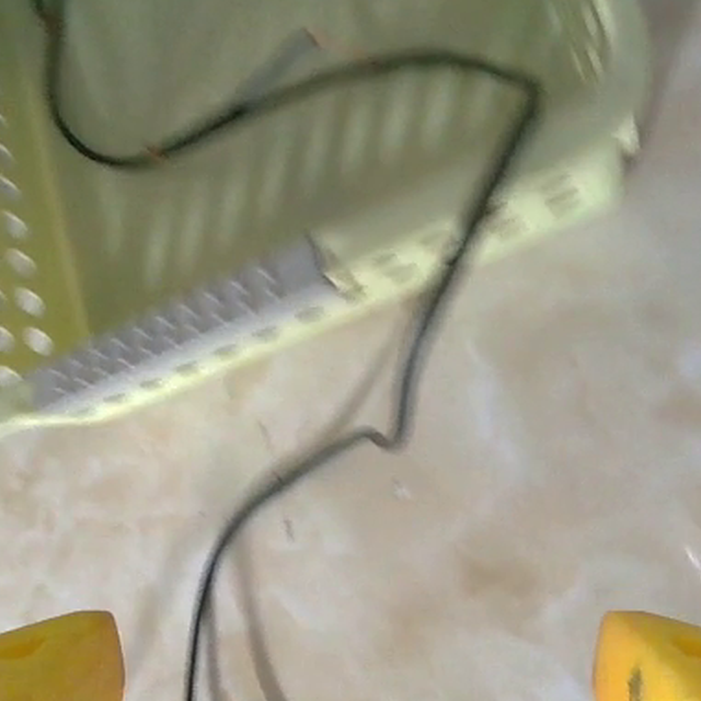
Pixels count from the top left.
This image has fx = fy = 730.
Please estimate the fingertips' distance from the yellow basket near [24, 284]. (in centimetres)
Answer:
20.8 centimetres
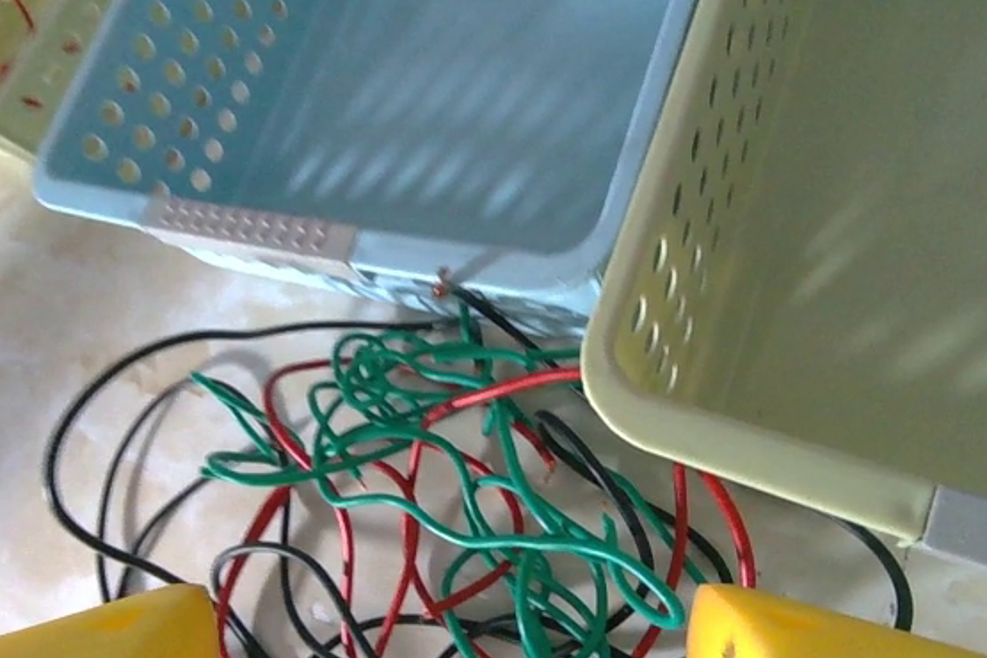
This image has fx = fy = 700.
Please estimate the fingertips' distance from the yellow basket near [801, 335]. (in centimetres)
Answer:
15.7 centimetres
